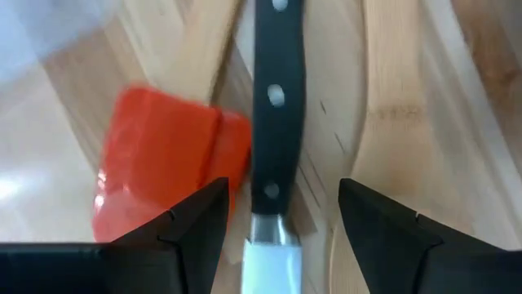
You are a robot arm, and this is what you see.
- If horizontal pixel positions are counted from the image's left edge, is the red spatula at (163, 176)'s value smaller or larger than the gripper's?
A. smaller B. larger
- A.
- Trimming the image upward from its lower edge, which of the red spatula at (163, 176) or the black-handled steel knife at (276, 122) is the last to be trimmed off?
A. the black-handled steel knife B. the red spatula
- A.
- Is this statement false or true: the black-handled steel knife at (276, 122) is not to the left of the red spatula at (163, 176)?
A. true B. false
- A.
